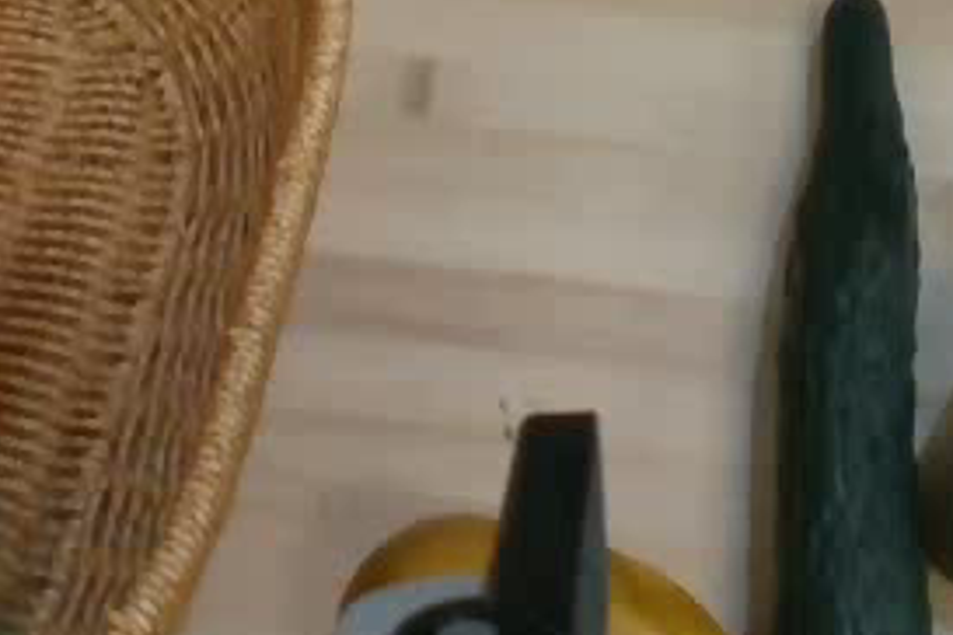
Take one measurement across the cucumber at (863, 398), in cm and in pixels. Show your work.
True size: about 3.1 cm
Endpoints: (780, 402), (913, 397)
Size in pixels = sqrt((913 - 780)^2 + (402 - 397)^2) = 133 px
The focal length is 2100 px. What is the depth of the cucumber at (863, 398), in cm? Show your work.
Distance = focal length * true size / size in pixels = 2100 * 3.1 / 133 = 48.9 cm
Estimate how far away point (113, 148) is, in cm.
56.0
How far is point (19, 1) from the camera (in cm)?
58.9
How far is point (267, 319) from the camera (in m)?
0.46
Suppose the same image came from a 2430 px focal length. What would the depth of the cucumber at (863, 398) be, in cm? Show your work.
Distance = focal length * true size / size in pixels = 2430 * 3.1 / 133 = 56.6 cm
